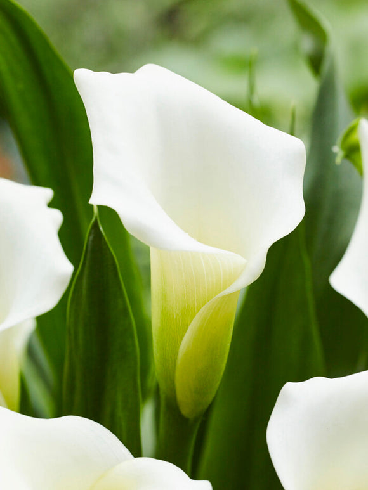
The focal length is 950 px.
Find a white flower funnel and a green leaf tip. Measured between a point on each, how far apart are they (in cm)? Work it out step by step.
White flower funnel: at (191, 207), depth ≈ 31.2 cm
Green leaf tip: at (101, 345), depth ≈ 32.0 cm
Gap in the image plane ≈ 5.5 cm
Depth gap = 32.0 - 31.2 = 0.8 cm
Distance = sqrt(gap in the image plane^2 + depth gap^2) = sqrt(5.5^2 + 0.8^2) = 5.6 cm
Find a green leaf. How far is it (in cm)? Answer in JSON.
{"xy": [263, 369], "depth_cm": 35.3}
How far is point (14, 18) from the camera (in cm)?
36.6
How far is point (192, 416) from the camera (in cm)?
30.3
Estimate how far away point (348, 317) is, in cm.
39.1
